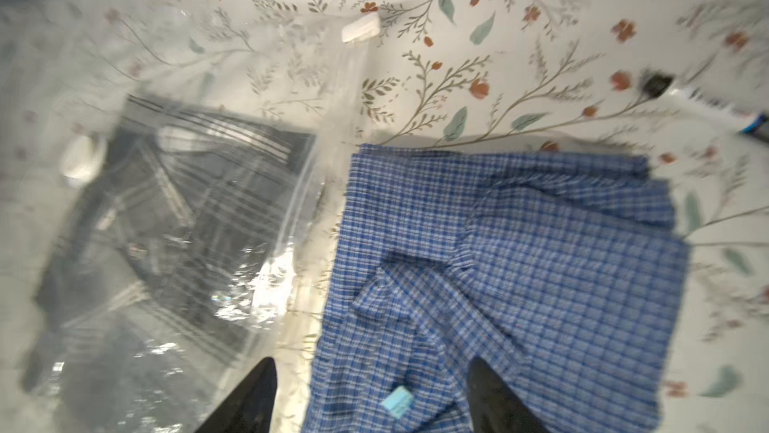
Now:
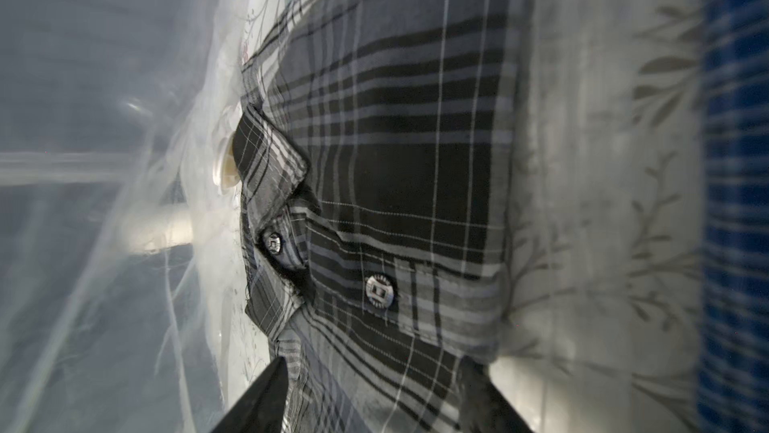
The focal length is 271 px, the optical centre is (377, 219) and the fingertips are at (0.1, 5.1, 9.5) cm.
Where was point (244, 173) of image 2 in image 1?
[119, 189]
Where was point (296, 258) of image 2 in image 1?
[156, 267]
